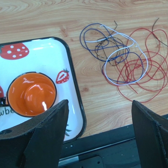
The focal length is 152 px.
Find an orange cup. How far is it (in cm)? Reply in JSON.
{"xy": [32, 93], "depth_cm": 35.6}
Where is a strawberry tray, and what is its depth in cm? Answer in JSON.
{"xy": [51, 52], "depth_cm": 39.2}
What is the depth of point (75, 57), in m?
0.407
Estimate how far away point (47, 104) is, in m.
0.357
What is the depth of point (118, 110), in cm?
40.2
